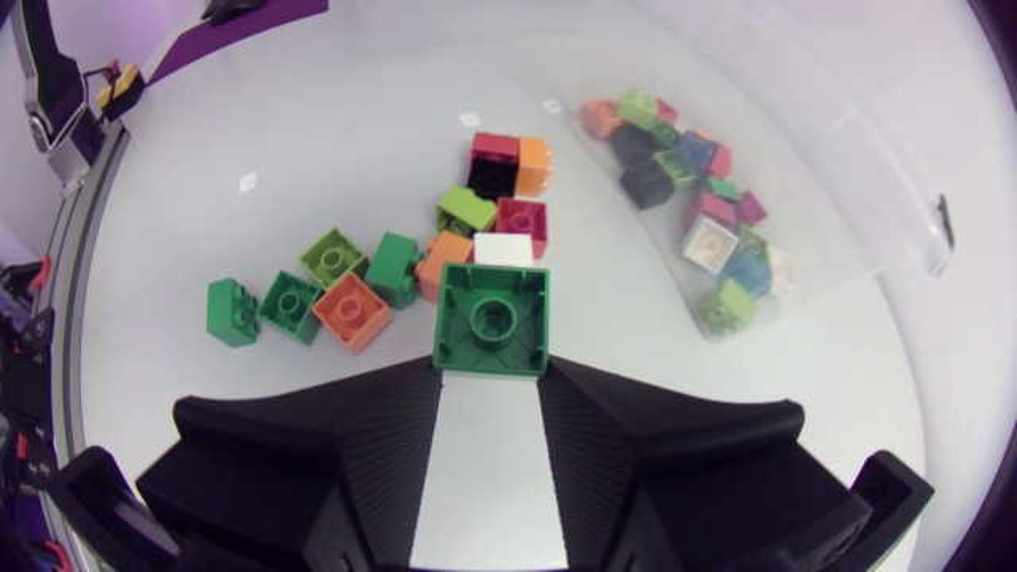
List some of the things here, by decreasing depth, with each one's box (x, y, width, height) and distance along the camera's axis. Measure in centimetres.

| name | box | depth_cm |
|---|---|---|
| orange toy block | [580, 100, 43, 38] | 25.8 |
| red toy block | [470, 132, 50, 32] | 23.8 |
| orange toy block | [515, 137, 38, 58] | 23.3 |
| red toy block | [494, 197, 54, 62] | 22.2 |
| lime green toy block | [617, 87, 41, 43] | 21.3 |
| lime green toy block | [437, 187, 60, 51] | 20.7 |
| lime green toy block | [299, 229, 70, 60] | 20.0 |
| white toy block | [474, 232, 60, 35] | 19.8 |
| orange toy block | [415, 230, 59, 73] | 19.5 |
| white toy block | [682, 214, 57, 61] | 19.3 |
| lime green toy block | [696, 278, 62, 59] | 19.0 |
| orange toy block | [311, 272, 81, 81] | 18.9 |
| lime green toy block | [365, 232, 58, 78] | 18.4 |
| red toy block | [683, 191, 56, 41] | 18.3 |
| lime green toy block | [257, 270, 66, 75] | 18.2 |
| lime green toy block | [706, 176, 35, 26] | 16.3 |
| lime green toy block | [207, 278, 54, 70] | 16.2 |
| red toy block | [736, 191, 32, 36] | 15.2 |

